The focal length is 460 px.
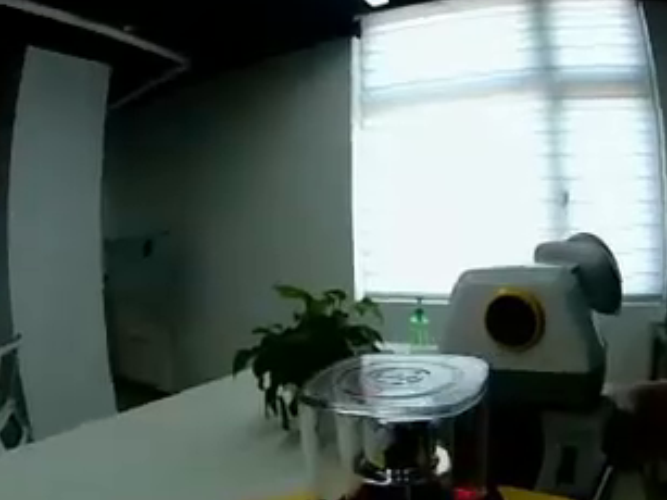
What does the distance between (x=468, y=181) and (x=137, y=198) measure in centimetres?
274.3

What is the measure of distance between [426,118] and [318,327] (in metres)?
1.831

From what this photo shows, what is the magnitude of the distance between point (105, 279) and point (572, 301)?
409.2 cm

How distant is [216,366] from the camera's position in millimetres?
3267

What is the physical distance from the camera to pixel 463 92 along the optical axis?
2.442 metres

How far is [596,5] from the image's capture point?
2028 mm

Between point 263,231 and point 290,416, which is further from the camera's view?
point 263,231

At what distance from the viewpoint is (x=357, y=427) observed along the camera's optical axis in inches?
3.22

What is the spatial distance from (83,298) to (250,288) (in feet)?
3.874

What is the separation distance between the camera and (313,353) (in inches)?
41.51

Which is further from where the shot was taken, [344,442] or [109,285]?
[109,285]

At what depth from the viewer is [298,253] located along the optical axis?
291.5cm

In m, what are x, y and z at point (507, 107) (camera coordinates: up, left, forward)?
(0.801, -0.932, 2.322)

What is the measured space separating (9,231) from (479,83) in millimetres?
2920

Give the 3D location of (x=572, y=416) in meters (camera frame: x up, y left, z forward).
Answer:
(-0.072, -0.103, 0.172)

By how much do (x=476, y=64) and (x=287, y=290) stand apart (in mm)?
1931

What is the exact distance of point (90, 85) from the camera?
2.777m

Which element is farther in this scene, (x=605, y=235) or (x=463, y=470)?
(x=605, y=235)

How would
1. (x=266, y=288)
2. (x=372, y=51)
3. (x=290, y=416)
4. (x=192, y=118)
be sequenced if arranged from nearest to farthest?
(x=290, y=416) → (x=372, y=51) → (x=266, y=288) → (x=192, y=118)

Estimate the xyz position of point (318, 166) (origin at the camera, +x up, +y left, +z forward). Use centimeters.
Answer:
(52.3, 10.1, 285.6)

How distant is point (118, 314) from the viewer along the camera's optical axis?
11.864ft

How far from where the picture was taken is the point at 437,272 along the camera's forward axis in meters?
2.534

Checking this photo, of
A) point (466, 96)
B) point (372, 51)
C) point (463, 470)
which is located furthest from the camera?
point (372, 51)
